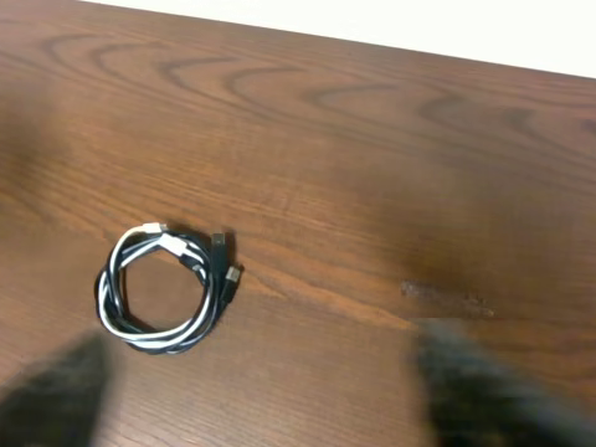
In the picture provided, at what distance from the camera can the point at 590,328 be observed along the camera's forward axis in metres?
0.374

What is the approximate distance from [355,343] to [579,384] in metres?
0.181

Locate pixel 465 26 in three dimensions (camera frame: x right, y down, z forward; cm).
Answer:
(18.8, -22.4, 47.7)

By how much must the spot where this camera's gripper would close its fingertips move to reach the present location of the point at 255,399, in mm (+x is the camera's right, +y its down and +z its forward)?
(-27, 118, 253)

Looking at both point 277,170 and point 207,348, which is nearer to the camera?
point 207,348

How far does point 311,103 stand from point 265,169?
105 mm

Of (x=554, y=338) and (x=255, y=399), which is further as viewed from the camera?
(x=554, y=338)

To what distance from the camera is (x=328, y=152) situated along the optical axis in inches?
17.93

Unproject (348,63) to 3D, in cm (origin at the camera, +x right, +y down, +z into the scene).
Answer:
(6.2, -19.9, 51.1)

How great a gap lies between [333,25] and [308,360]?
16.00 inches

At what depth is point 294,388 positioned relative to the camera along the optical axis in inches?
13.83

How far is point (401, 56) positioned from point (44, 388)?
1.764ft

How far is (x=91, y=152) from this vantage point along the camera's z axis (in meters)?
0.460

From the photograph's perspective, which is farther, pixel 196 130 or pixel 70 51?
pixel 70 51

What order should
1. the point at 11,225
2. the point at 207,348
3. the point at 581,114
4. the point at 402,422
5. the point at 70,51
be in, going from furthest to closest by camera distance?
the point at 70,51 > the point at 581,114 > the point at 11,225 > the point at 207,348 > the point at 402,422

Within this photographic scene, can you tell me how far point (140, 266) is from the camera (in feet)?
1.306

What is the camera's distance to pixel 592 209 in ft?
1.386

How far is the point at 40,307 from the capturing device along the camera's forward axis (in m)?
0.380

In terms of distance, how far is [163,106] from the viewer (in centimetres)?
48.9

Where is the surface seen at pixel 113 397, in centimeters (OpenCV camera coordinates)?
(-16.6, 15.7, 34.6)

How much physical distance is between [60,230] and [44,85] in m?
0.232

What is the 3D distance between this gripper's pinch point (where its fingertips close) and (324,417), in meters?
0.281

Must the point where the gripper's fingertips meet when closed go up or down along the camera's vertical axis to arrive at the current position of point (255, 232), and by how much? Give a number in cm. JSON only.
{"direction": "up", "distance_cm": 2.5}

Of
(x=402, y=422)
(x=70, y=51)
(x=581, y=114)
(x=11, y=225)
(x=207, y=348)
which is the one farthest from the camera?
(x=70, y=51)

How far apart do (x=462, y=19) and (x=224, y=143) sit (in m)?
0.302

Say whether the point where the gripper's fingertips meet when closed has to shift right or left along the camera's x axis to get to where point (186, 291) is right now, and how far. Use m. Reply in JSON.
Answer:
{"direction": "left", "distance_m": 0.099}

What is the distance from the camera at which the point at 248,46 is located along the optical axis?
1.734 feet
